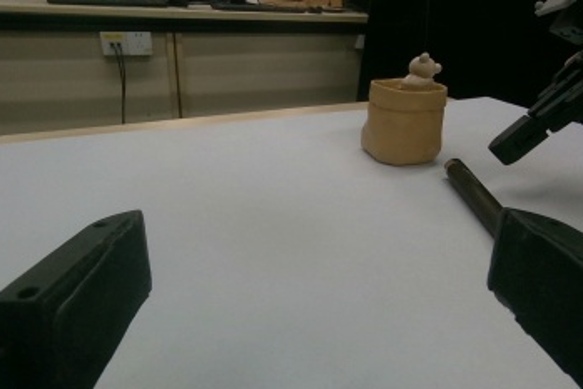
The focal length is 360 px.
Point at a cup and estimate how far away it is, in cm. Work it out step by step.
Pixel: (405, 121)
Opposite edges: (399, 163), (407, 87)
Apparent size = sqrt((407 - 399)^2 + (163 - 87)^2) = 76 px
Real size: about 7.6 cm
Depth = focal length * real size / apparent size = 360 * 7.6 / 76 = 36.0 cm
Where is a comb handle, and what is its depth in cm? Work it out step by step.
Pixel: (470, 189)
Opposite edges: (465, 204), (485, 187)
Apparent size = sqrt((485 - 465)^2 + (204 - 187)^2) = 26 px
Real size: about 2.1 cm
Depth = focal length * real size / apparent size = 360 * 2.1 / 26 = 29.1 cm
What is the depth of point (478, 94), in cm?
113.5
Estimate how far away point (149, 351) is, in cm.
17.4
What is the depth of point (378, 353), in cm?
18.0
